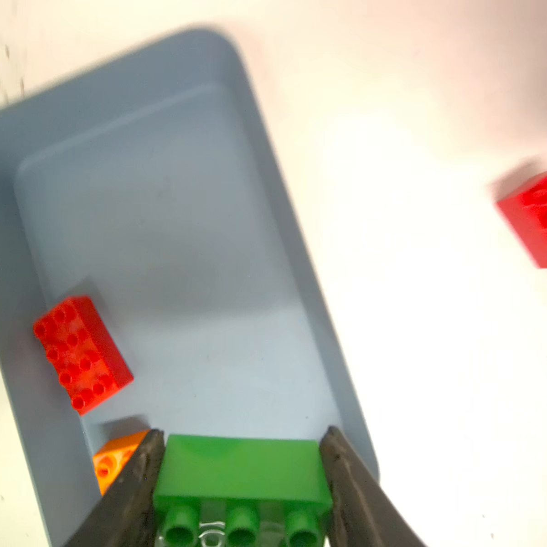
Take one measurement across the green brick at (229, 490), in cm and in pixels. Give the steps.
True size ≈ 4.1 cm
Edges: (155, 490), (328, 490)
Apparent size = 328 - 155 = 173 px
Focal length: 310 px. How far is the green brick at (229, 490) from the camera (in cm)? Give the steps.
Distance = focal length * true size / apparent size = 310 * 4.1 / 173 = 7.3 cm
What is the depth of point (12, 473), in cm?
21.5
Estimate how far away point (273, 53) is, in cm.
21.4
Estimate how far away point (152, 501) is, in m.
0.073
